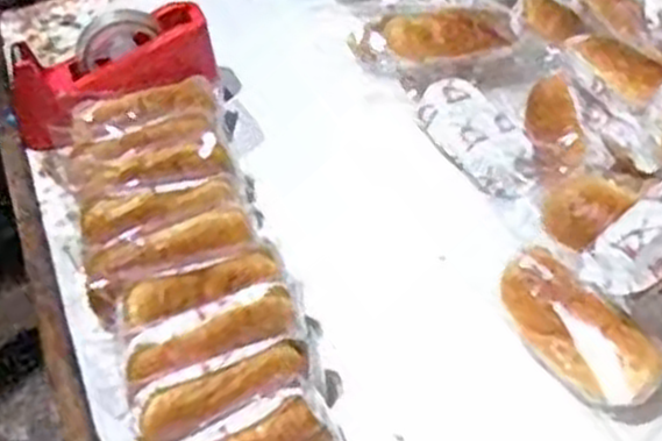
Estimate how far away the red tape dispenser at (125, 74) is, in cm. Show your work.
Edge pixels: (11, 102), (213, 49)
Actual span ≈ 21.4 cm
Apparent span = √((213 − 11)² + (102 − 49)²) = 209 px
Focal length ≈ 930 px
Depth = focal length × actual span / apparent span = 930 × 21.4 / 209 = 95.2 cm
